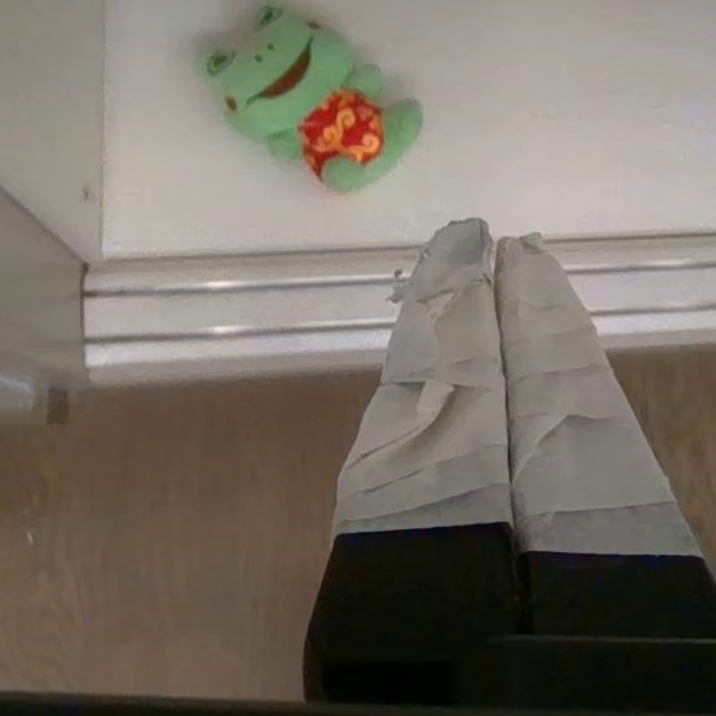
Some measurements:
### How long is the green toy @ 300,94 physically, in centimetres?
17.0 cm

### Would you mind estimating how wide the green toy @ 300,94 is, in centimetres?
11.6 cm

